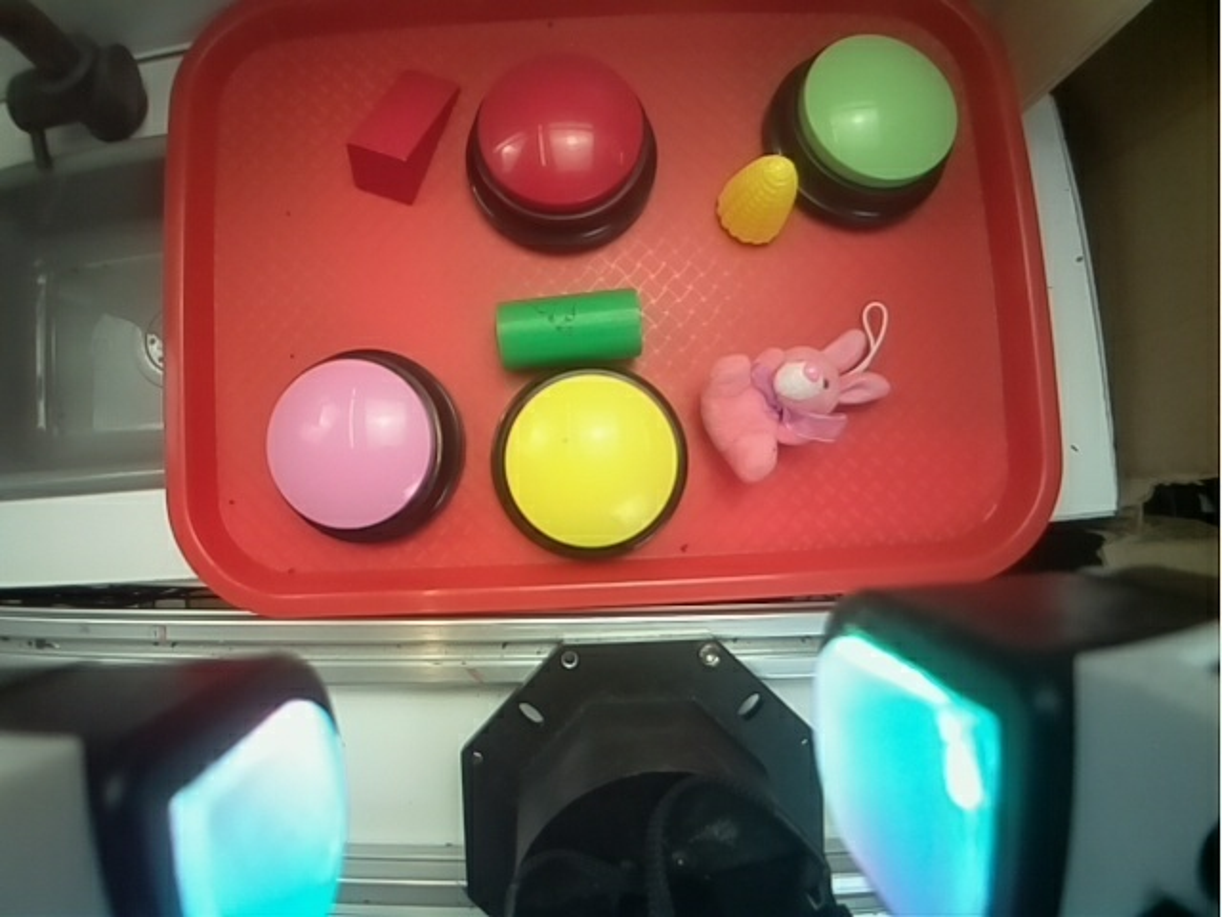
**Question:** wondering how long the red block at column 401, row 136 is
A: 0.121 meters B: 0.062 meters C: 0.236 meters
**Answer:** B

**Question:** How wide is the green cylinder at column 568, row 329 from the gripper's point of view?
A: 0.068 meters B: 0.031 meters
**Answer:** B

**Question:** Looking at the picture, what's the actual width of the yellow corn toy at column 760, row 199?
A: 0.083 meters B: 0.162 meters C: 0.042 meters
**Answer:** C

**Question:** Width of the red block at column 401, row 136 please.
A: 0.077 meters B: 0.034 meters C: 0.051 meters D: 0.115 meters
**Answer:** B

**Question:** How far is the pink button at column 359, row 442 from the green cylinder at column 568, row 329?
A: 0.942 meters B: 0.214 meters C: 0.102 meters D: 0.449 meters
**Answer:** C

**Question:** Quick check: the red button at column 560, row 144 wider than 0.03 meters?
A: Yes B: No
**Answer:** A

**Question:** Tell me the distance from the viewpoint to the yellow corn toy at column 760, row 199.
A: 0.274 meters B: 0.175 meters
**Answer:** A

